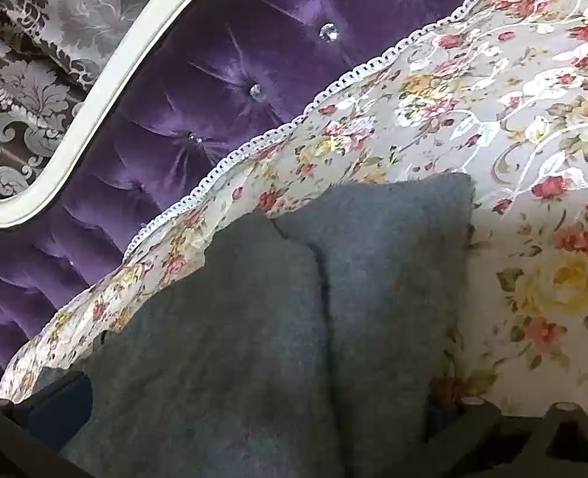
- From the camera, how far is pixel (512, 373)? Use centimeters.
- Approx. 11.0 centimeters
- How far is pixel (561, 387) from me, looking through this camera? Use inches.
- Approx. 3.8 inches
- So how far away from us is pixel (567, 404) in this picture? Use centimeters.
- Approx. 8.3 centimeters
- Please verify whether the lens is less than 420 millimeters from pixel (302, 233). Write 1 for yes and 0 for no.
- 1
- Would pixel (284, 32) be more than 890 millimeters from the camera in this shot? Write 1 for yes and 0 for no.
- 0
